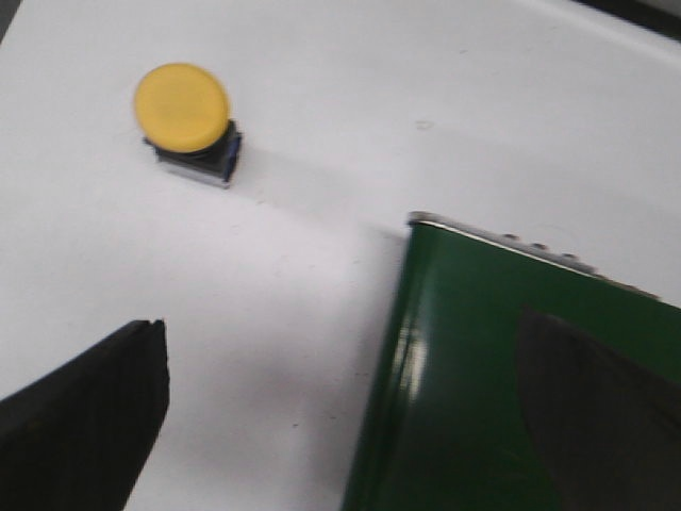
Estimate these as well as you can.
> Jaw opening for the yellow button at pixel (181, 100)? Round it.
Around 4 cm
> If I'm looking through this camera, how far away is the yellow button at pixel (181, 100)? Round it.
Around 21 cm
